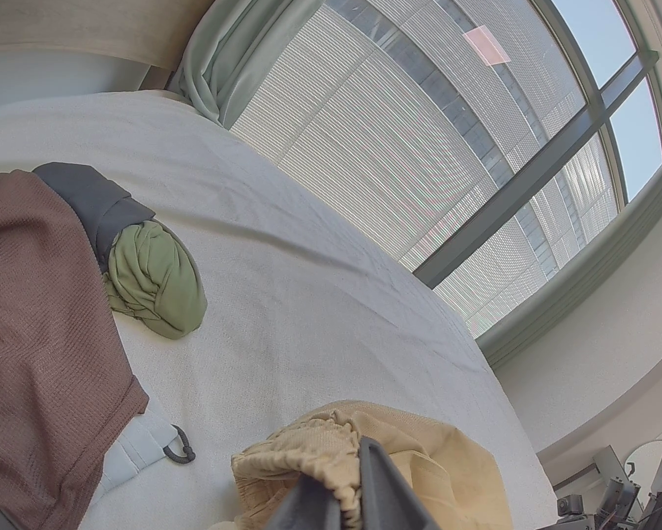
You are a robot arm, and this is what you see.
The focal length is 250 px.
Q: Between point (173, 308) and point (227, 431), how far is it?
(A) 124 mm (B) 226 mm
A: (A) 124 mm
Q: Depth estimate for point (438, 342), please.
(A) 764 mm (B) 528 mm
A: (A) 764 mm
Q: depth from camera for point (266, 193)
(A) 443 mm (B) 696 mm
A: (B) 696 mm
